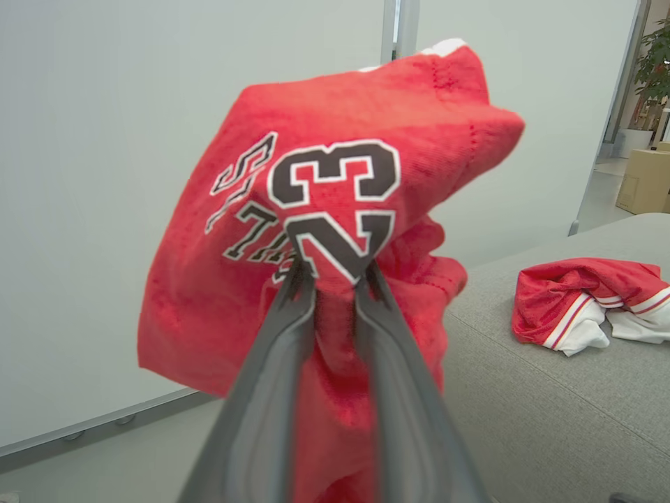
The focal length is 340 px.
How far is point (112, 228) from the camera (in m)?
0.53
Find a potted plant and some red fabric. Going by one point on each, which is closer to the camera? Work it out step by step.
Potted plant: pixel (660, 63), depth ≈ 344.7 cm
Red fabric: pixel (551, 283), depth ≈ 45.4 cm
Compare the depths: 45.4 < 344.7
Answer: red fabric
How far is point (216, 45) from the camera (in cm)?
51.0
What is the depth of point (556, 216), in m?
1.24
